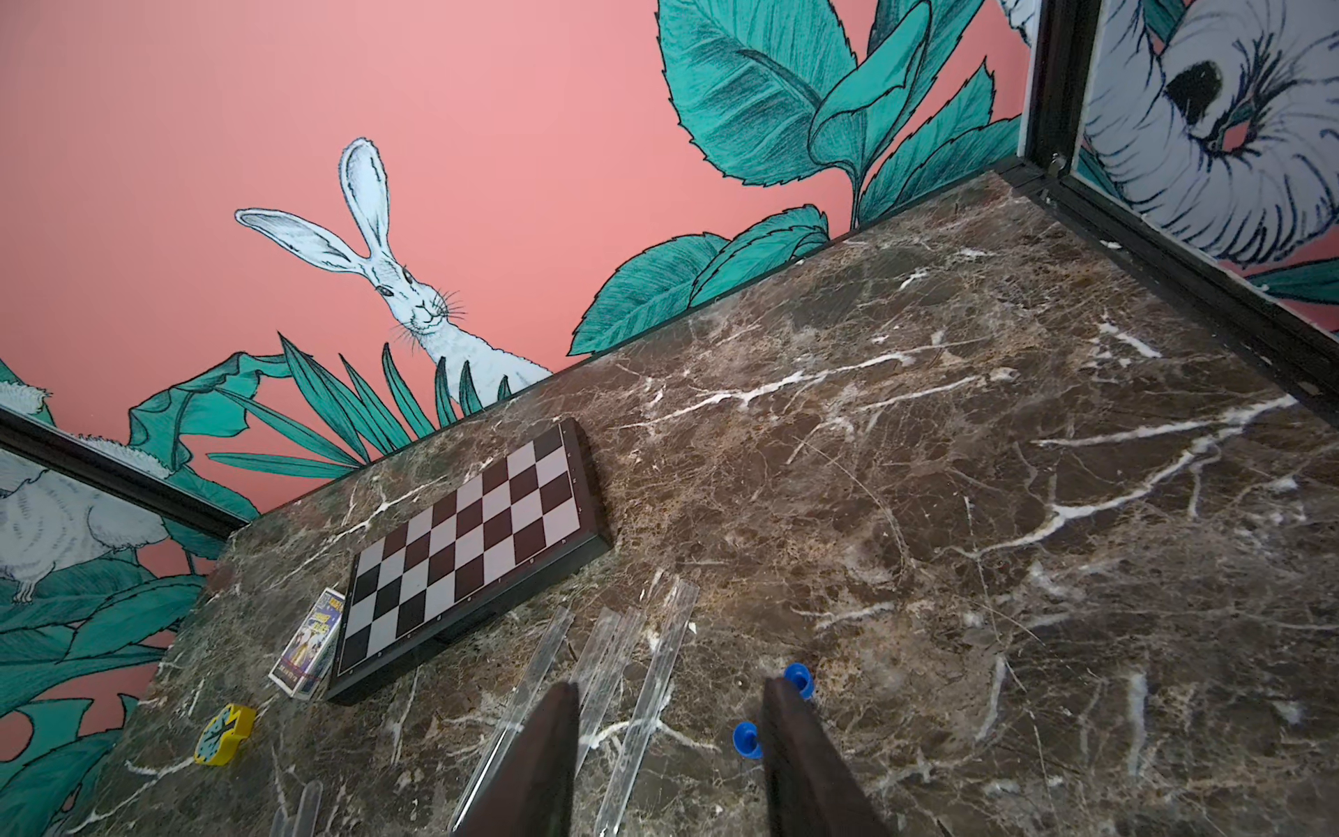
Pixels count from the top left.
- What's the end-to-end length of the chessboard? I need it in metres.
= 0.284
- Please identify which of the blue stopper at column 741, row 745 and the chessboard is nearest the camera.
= blue stopper
